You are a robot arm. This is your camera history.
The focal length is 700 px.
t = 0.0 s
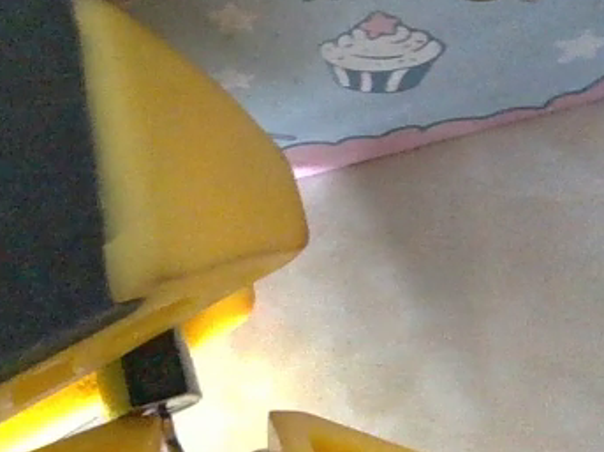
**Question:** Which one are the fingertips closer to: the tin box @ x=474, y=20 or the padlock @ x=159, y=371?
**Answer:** the padlock

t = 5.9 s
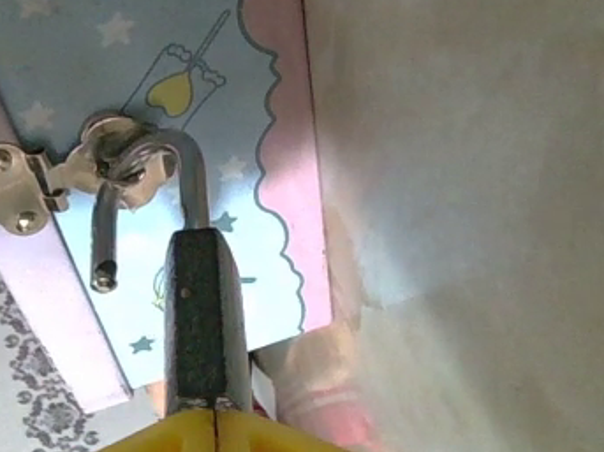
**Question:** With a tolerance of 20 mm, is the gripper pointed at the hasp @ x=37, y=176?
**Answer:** no

